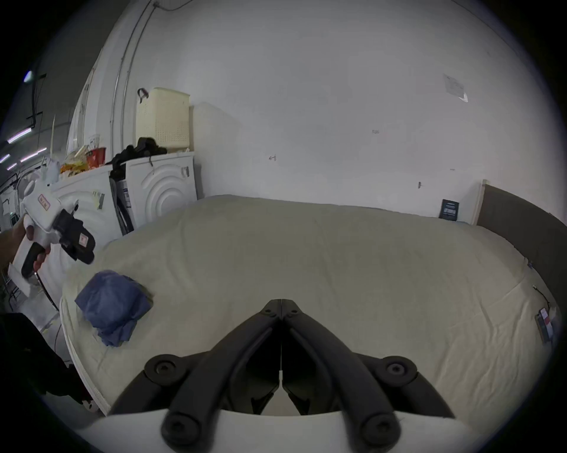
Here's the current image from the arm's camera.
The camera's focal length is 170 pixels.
**Question:** How far away from the viewer does the surface at (199, 208) sit? (Unit: cm)
**Answer:** 86.1 cm

**Question:** Which is closer: the surface at (360, 267), the cream basket @ (162, 119)?
**Answer:** the surface at (360, 267)

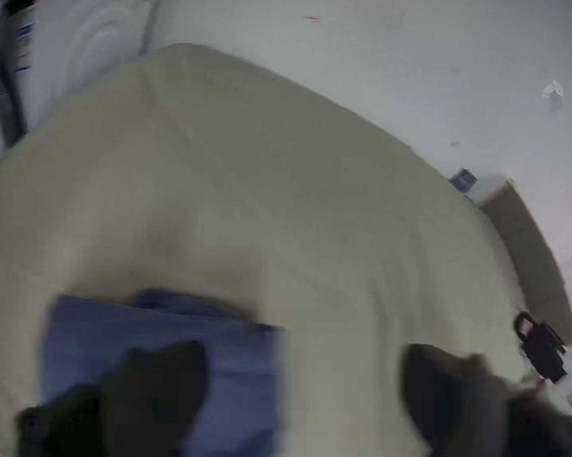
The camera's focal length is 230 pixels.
**Question:** How far away from the viewer does the surface at (273, 71) sit? (Unit: cm)
**Answer:** 83.1 cm

**Question:** Which is closer: the surface at (402, 283), the surface at (137, 150)?
**Answer:** the surface at (137, 150)

